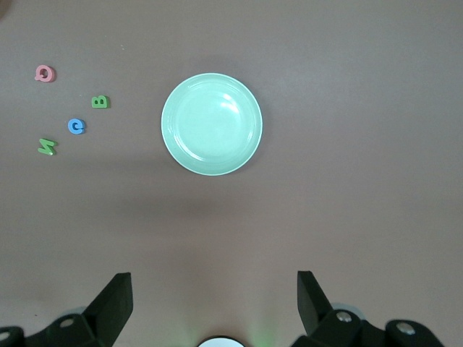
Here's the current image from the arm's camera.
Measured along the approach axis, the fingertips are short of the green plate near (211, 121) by 42.0 cm.
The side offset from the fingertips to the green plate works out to 2.9 cm left.
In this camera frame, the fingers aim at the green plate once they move up.
